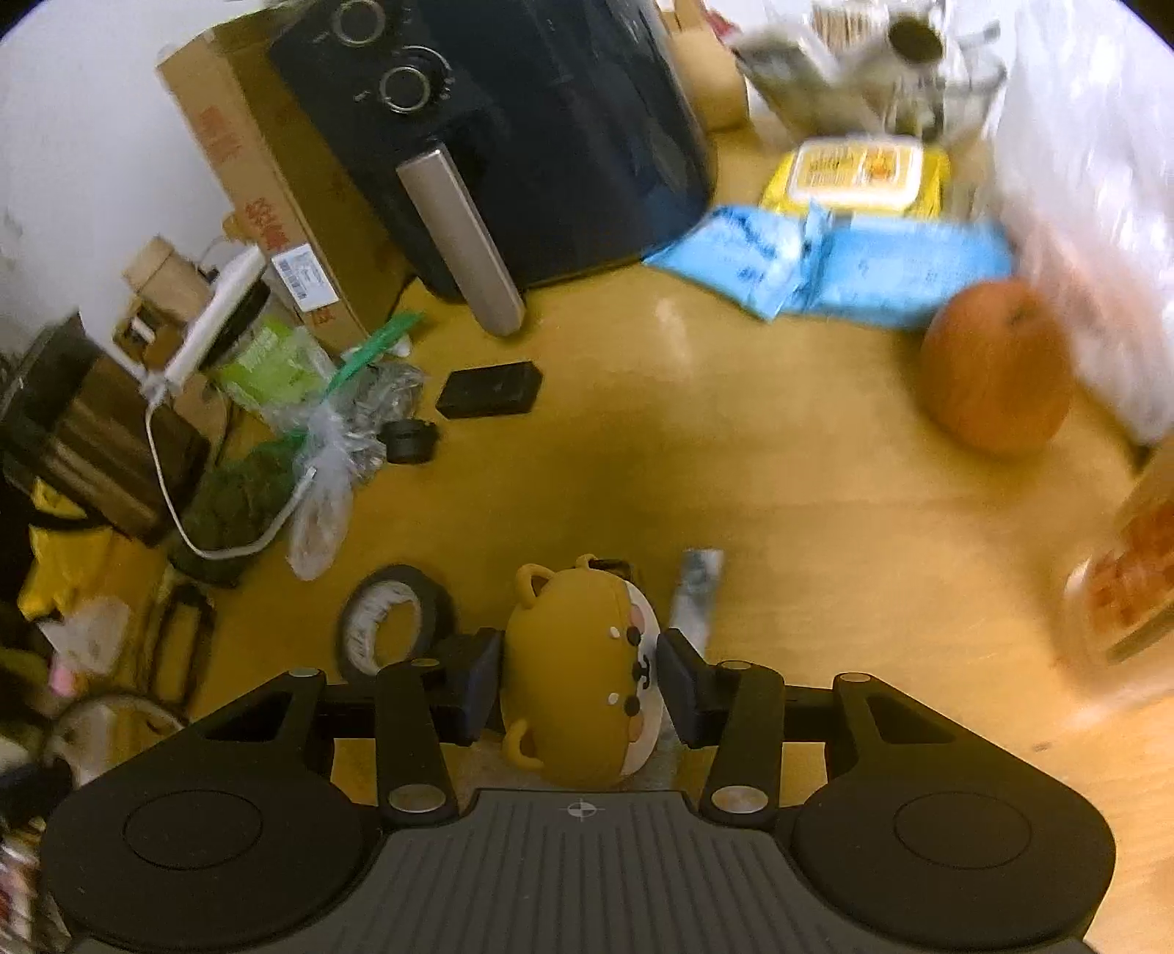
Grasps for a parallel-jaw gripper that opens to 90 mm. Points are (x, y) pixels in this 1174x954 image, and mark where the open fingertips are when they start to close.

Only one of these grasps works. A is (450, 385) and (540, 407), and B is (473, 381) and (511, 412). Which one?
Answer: A

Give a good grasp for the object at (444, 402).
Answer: [[435, 418], [544, 401]]

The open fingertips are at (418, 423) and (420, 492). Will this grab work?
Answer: Yes

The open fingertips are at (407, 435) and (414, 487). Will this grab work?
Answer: Yes

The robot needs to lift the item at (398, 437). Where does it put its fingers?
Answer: [[384, 472], [459, 434]]

